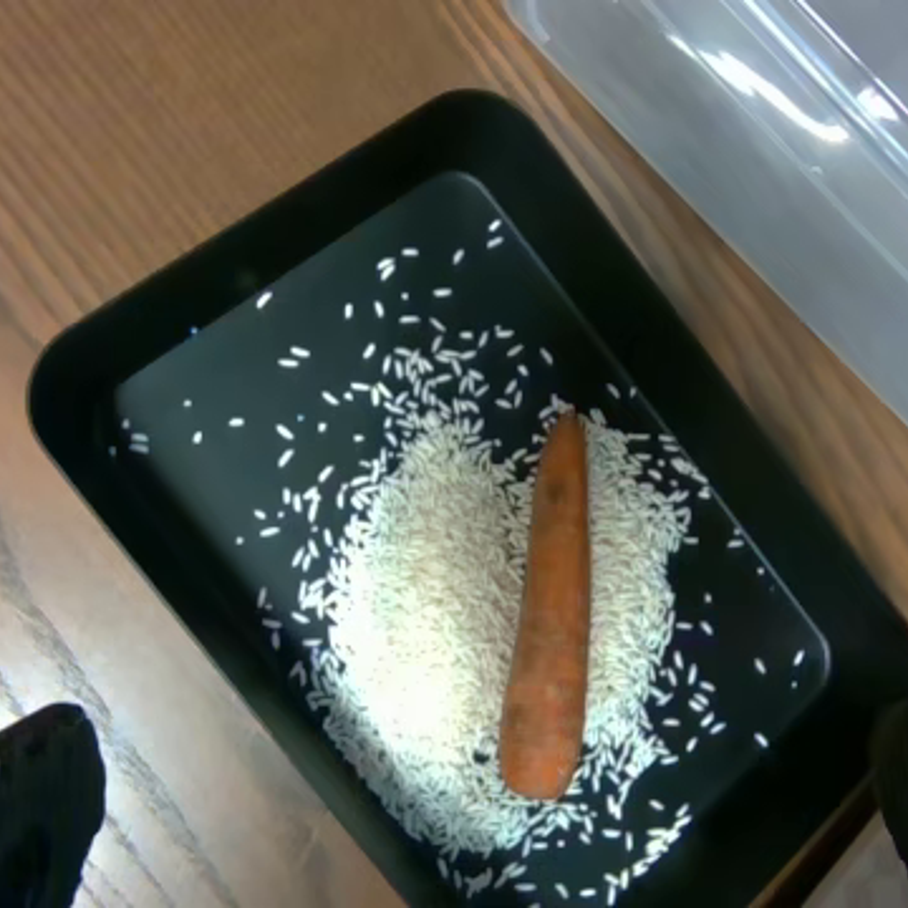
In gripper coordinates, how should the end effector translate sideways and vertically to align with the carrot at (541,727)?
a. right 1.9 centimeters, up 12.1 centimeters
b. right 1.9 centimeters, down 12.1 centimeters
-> b
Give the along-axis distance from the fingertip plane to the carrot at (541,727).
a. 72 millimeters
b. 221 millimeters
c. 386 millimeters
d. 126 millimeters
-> d
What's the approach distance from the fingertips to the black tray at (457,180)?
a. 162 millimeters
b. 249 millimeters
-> b
